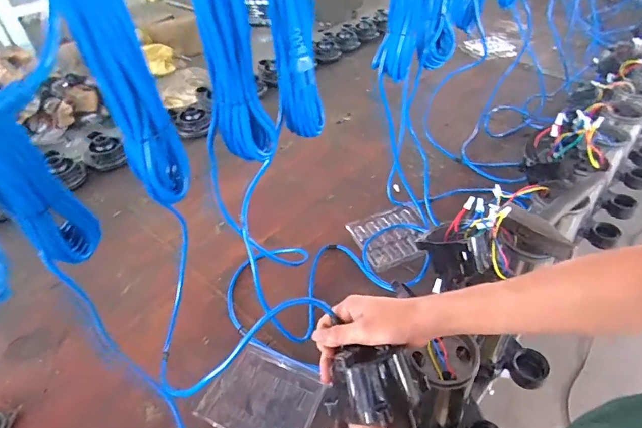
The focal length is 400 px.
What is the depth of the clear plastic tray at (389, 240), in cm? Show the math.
Edges: (358, 248), (422, 224)
True size ~ 15.0 cm
Apparent size = sqrt((422 - 358)**2 + (248 - 224)**2) = 68 px
Distance = focal length * true size / apparent size = 400 * 15.0 / 68 = 88.2 cm
